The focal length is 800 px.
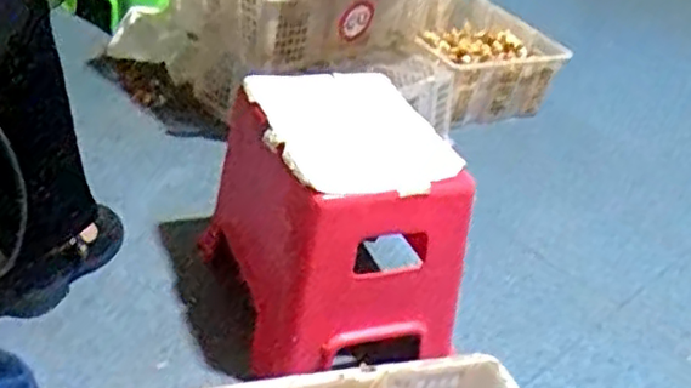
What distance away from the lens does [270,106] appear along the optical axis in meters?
1.025

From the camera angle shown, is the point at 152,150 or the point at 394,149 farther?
the point at 152,150

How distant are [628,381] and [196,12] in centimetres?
97.0

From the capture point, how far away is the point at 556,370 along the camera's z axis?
1.144 meters

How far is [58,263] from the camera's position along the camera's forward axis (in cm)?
110.4

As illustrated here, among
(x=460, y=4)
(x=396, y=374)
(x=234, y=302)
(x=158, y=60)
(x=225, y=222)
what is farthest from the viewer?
(x=460, y=4)

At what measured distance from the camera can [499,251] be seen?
137.2cm

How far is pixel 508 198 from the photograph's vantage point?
1489mm

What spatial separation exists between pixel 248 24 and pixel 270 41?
50 millimetres

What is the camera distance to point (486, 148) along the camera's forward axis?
1.550 m

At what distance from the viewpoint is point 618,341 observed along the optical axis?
118.4 centimetres

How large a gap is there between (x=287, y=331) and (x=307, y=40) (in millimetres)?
570

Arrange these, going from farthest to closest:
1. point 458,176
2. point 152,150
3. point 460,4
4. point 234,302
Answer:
1. point 460,4
2. point 152,150
3. point 234,302
4. point 458,176

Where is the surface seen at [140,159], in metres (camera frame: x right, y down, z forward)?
(-0.364, -0.061, 1.425)

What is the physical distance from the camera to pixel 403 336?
3.368 ft

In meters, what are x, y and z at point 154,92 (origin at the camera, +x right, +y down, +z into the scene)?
(-0.375, -0.199, 1.577)

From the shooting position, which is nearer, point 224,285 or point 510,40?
point 224,285

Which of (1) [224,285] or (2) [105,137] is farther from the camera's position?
(2) [105,137]

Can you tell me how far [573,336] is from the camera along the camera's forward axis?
47.38 inches

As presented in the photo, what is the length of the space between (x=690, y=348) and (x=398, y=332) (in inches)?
19.05

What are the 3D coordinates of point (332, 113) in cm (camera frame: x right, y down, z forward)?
(-1.7, -10.4, 103.4)

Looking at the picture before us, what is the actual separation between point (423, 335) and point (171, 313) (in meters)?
0.350

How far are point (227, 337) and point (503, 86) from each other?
794 millimetres
